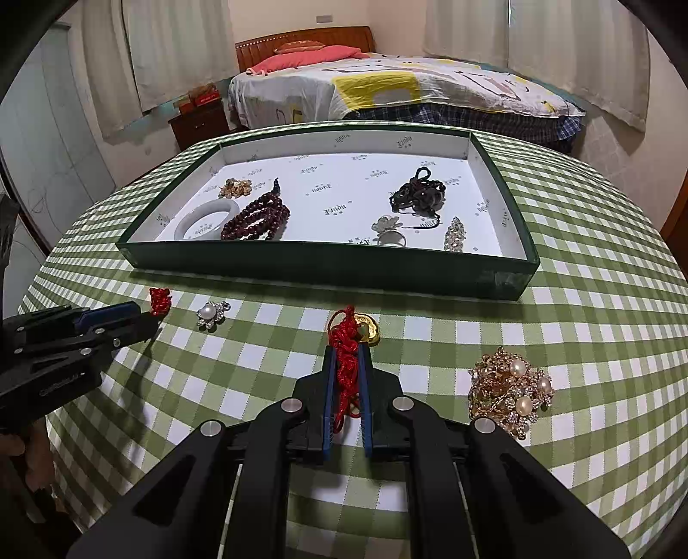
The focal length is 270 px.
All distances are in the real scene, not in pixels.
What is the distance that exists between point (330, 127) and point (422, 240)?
193mm

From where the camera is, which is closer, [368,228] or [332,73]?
[368,228]

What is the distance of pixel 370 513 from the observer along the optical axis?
0.081m

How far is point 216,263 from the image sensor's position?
6.50 inches

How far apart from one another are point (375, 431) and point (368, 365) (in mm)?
33

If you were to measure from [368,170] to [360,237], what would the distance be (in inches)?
4.20

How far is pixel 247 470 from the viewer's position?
0.160ft

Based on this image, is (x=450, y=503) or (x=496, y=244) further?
(x=496, y=244)

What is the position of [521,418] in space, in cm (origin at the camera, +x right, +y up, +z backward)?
(7.8, -5.9, -8.9)

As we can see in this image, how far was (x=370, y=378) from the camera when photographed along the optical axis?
9.0 centimetres

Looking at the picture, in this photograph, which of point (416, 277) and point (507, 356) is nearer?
point (507, 356)

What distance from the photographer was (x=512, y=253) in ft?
0.477

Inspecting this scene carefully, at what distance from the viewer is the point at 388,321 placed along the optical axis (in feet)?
0.464

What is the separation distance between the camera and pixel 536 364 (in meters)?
0.113

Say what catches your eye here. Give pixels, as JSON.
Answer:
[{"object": "red cord charm", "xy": [346, 357]}]

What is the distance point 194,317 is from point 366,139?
0.255 meters

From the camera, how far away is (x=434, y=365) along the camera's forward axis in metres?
0.123

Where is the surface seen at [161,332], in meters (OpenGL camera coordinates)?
(-0.130, -0.031, -0.150)
